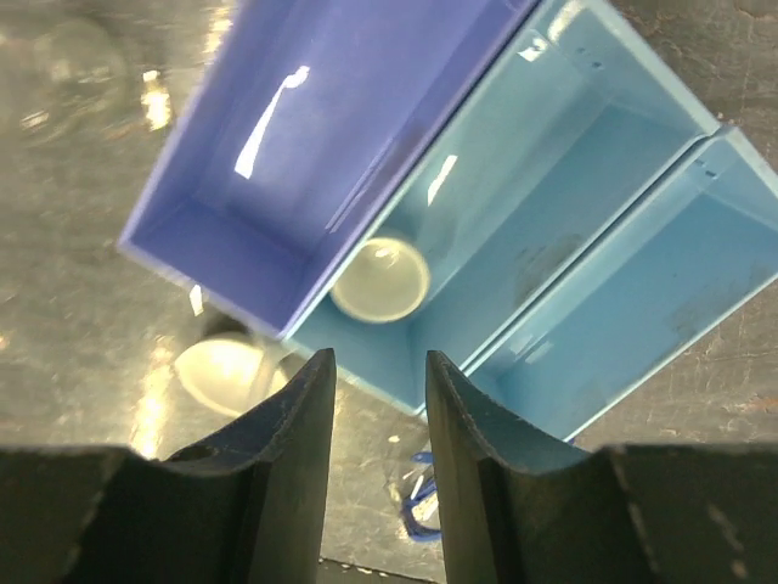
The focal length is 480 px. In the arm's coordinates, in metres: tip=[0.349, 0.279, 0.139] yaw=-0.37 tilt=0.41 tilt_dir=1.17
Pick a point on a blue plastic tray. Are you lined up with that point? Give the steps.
Blue plastic tray: pixel (322, 102)
Going straight down, the gripper lands at: (379, 254)
Offset right in the image ≈ -0.026 m
Offset up in the image ≈ 0.066 m
Image right, in the arm's axes = (cos(yaw), sin(yaw)) = (cos(-0.37), sin(-0.37)) = (0.932, -0.362)
Image up, in the arm's axes = (-sin(yaw), cos(yaw)) = (0.362, 0.932)
Move = offset right * image right + offset up * image up = -0.026 * (0.932, -0.362) + 0.066 * (0.362, 0.932) = (0.000, 0.071) m
Target = tip + move = (0.349, 0.279) + (0.000, 0.071) = (0.349, 0.350) m
Distance to move = sqrt(0.000^2 + 0.071^2) = 0.071 m
Lined up (within 0.02 m)? 0.071 >= 0.02, so no
